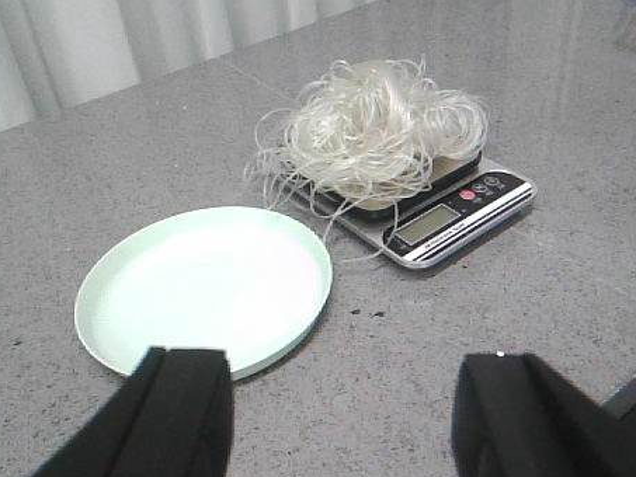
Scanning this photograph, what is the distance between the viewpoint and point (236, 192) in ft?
2.059

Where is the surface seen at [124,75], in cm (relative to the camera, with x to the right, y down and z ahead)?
(-22.7, -19.2, 82.3)

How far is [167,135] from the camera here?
72.8 cm

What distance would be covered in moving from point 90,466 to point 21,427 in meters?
0.403

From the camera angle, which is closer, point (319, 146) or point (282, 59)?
point (319, 146)

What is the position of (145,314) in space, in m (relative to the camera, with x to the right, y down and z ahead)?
(-0.124, 0.055, 0.503)

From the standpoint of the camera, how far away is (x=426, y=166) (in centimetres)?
55.4

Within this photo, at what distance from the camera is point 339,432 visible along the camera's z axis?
0.413 m

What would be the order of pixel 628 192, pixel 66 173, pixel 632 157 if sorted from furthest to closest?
pixel 66 173 → pixel 632 157 → pixel 628 192

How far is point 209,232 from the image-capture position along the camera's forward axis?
0.568 m

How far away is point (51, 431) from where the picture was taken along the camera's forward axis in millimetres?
437

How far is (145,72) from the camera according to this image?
0.849m

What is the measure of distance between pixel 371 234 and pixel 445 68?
13.79 inches

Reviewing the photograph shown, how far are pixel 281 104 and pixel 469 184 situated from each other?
0.278 meters

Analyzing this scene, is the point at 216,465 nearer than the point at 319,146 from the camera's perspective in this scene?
Yes

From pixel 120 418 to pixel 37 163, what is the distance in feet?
2.196

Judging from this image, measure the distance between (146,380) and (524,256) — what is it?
45.8cm

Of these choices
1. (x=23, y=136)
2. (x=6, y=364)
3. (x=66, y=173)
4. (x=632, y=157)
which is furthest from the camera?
(x=23, y=136)

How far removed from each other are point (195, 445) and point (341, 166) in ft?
1.445

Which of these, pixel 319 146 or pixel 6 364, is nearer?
pixel 6 364

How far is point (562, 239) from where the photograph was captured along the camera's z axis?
0.533m

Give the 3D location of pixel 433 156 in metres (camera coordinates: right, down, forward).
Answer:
(0.094, -0.067, 0.560)

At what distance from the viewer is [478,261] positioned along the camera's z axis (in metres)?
0.522
